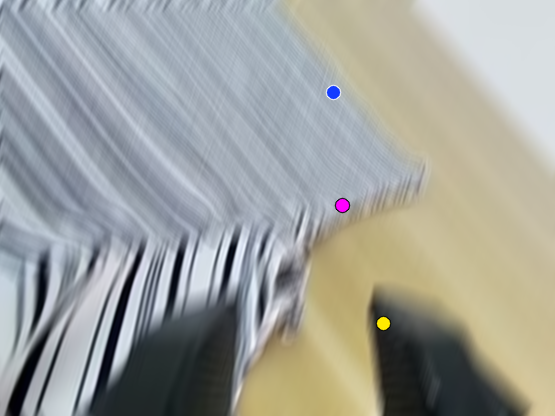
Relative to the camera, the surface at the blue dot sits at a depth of 41.2 cm.
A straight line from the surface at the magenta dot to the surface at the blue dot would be 13.0 cm long.
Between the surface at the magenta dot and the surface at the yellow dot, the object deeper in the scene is the surface at the magenta dot.
